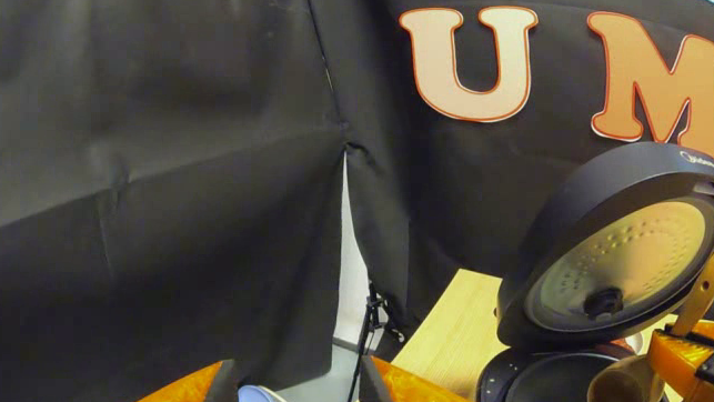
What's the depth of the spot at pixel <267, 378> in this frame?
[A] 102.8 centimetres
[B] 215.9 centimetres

A

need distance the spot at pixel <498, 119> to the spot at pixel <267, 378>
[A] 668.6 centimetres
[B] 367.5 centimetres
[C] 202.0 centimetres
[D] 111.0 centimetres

D

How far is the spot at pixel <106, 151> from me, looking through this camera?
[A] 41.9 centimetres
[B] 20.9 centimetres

A

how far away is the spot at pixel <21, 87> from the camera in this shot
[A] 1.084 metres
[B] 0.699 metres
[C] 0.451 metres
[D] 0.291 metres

D

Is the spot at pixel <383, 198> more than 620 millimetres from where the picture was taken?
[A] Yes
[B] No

A

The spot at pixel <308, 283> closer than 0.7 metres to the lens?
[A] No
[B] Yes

A

